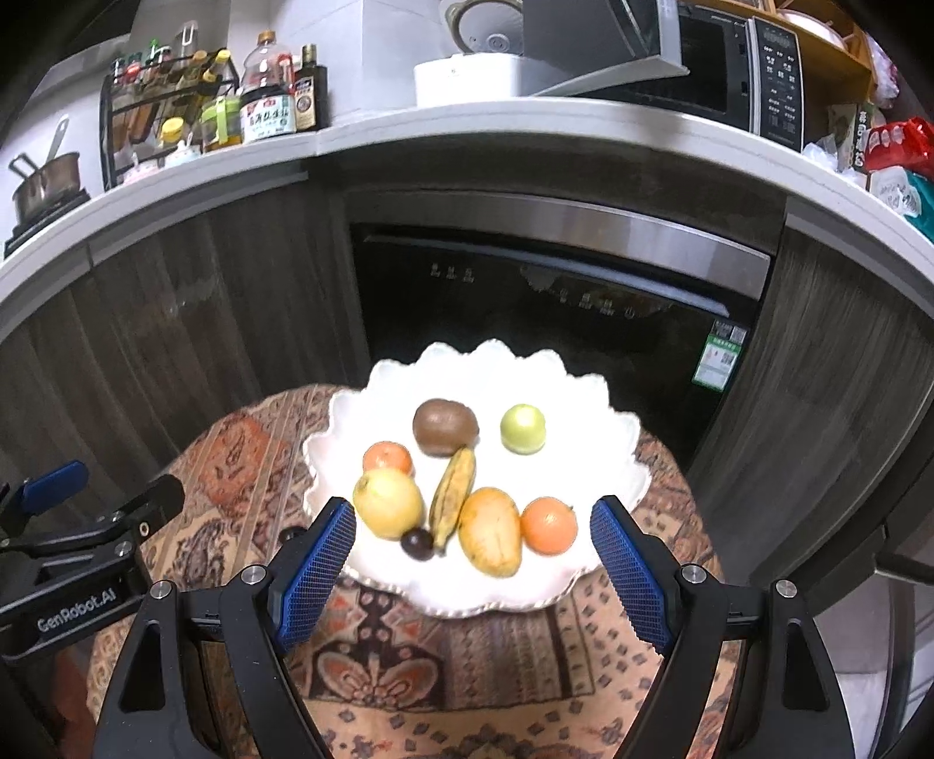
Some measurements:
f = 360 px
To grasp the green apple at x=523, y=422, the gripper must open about 43 mm.
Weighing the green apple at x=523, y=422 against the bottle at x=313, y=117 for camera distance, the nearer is the green apple.
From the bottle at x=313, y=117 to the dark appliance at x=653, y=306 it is 713 mm.
